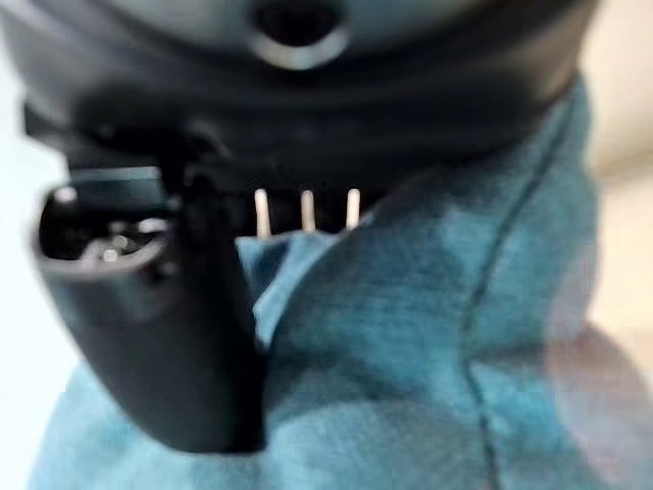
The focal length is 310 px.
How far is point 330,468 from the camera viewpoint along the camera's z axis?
0.067 meters

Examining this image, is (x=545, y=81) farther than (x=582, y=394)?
No

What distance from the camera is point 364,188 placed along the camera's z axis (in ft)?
0.252

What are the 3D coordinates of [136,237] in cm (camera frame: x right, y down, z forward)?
(-3.7, -0.3, 6.1)

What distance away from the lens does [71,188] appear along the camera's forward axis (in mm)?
60

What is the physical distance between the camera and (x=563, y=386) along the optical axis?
0.240ft

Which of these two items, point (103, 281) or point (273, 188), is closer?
point (103, 281)

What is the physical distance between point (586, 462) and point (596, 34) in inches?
16.02

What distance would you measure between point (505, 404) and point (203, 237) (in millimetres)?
76

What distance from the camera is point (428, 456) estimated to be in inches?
2.59

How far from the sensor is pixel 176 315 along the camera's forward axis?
0.061 metres

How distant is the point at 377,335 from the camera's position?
0.075m

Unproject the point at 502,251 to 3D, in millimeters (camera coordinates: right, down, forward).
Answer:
(41, -1, 71)

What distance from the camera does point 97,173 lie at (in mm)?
57

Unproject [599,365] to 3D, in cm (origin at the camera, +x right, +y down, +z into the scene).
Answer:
(6.9, 2.8, 7.8)

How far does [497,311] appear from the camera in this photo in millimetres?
73

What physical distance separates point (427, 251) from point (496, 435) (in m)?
0.044

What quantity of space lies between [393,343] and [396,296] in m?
0.011

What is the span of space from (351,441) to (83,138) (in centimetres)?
8.1

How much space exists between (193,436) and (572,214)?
0.108m

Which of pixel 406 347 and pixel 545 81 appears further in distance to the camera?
pixel 406 347
